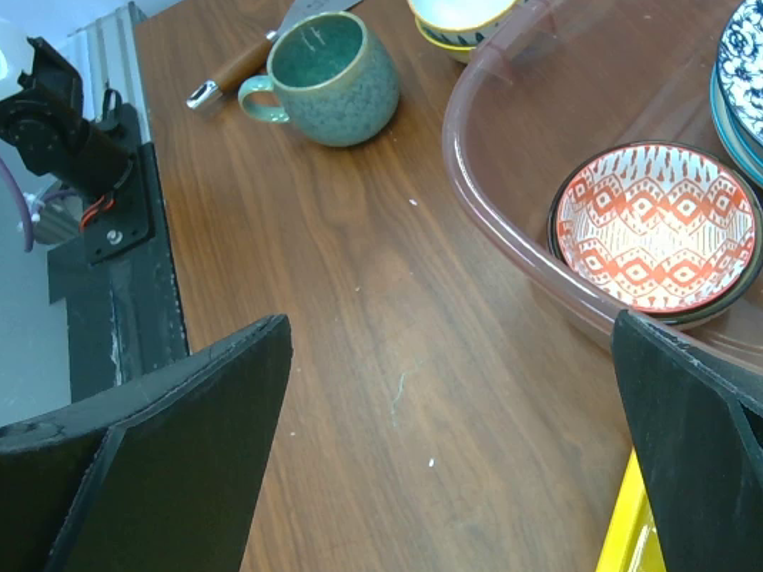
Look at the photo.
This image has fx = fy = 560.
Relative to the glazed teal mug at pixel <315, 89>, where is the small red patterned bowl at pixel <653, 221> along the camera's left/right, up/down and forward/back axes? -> 252 mm right, 111 mm down and 59 mm back
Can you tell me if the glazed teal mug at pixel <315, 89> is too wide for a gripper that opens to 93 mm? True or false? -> true
